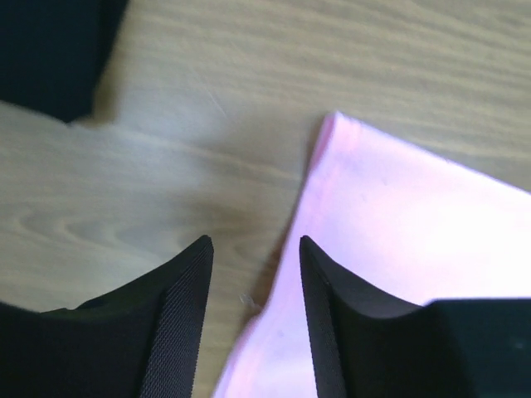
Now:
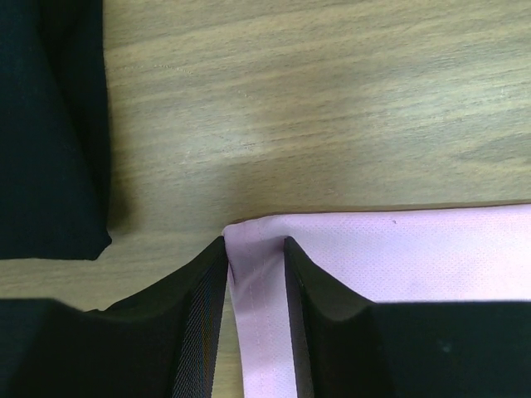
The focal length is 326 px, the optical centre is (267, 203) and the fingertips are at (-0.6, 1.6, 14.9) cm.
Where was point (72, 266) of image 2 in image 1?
[37, 135]
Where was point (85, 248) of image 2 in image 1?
[65, 108]
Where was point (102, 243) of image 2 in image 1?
[83, 107]
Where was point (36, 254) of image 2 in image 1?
[21, 100]
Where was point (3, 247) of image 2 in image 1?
out of view
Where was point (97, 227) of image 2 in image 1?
[85, 91]
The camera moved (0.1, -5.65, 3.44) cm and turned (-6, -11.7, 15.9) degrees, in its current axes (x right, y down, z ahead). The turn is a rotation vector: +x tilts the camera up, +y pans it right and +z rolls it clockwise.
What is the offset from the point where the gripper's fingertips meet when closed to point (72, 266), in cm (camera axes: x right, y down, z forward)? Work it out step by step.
Match in image 1: (37, 135)
Lens distortion: small
Corrected for the turn = (37, 135) rotated by (6, 11.7, -15.9) degrees = (109, 160)
Shift in y = 160 - 266 = -106 px
Pixels from centre = 160 - 203 = -43 px
Depth = (focal length * move down - pixels from centre * move ahead) / shift = (326 * (-5.65) - (-43) * 3.44) / (-106) = (-1841.9 - (-147.92)) / (-106) = -1693.98 / (-106) = 16.0 cm
Right of the camera: about -9.8 cm
Down from the camera: about 3.1 cm
From the fingertips = (right, down, depth) - fingertips = (-9.8, 3.1, 16.0) - (-0.6, 1.6, 14.9) = (-9.2, 1.5, 1.1) cm
Between the fingers? no
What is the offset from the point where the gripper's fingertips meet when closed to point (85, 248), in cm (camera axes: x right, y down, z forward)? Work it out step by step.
Match in image 1: (65, 108)
Lens distortion: small
Corrected for the turn = (65, 108) rotated by (6, 11.7, -15.9) degrees = (123, 129)
Shift in y = 129 - 248 = -119 px
Pixels from centre = 129 - 203 = -74 px
Depth = (focal length * move down - pixels from centre * move ahead) / shift = (326 * (-5.65) - (-74) * 3.44) / (-119) = (-1841.9 - (-254.56)) / (-119) = -1587.34 / (-119) = 13.3 cm
Right of the camera = (x - centre x) * depth / focal length = (85 - 267) * 13.3 / 326 = -7.4 cm
Down from the camera = (y - centre y) * depth / focal length = (248 - 203) * 13.3 / 326 = 1.8 cm
From the fingertips = (right, down, depth) - fingertips = (-7.4, 1.8, 13.3) - (-0.6, 1.6, 14.9) = (-6.8, 0.2, -1.6) cm
Between the fingers? no
